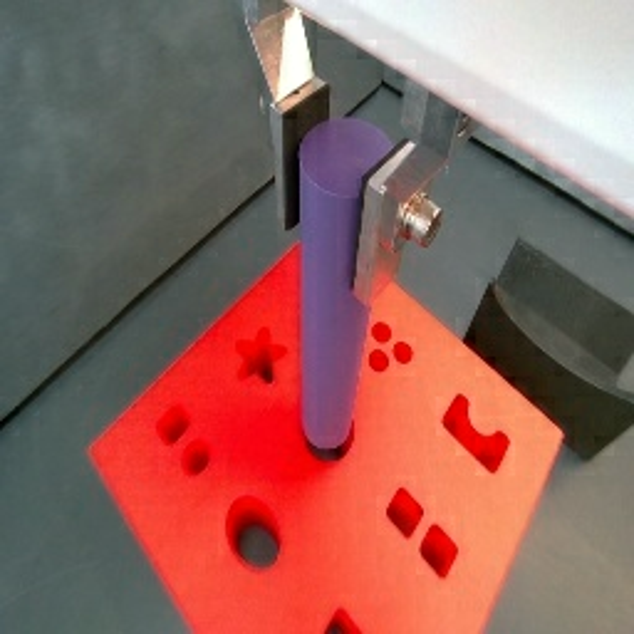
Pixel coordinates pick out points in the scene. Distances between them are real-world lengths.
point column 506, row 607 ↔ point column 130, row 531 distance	10 inches.
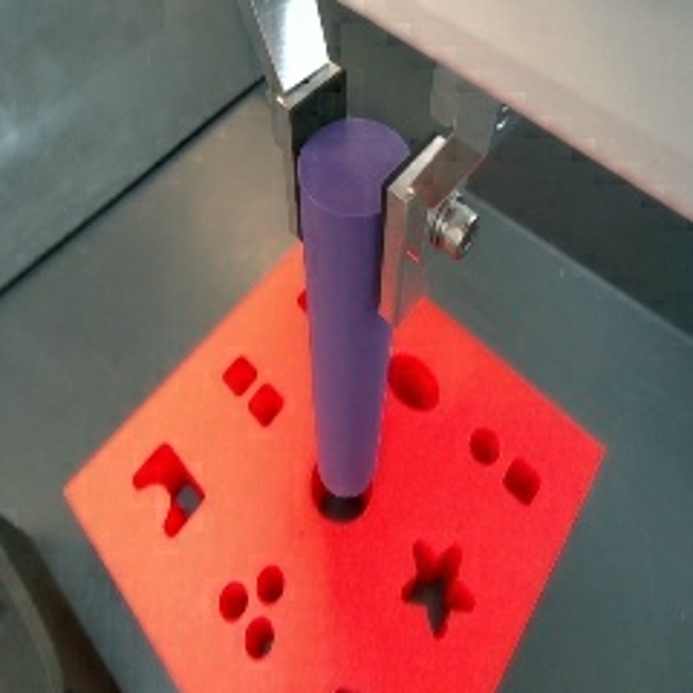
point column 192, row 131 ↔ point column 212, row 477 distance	13 inches.
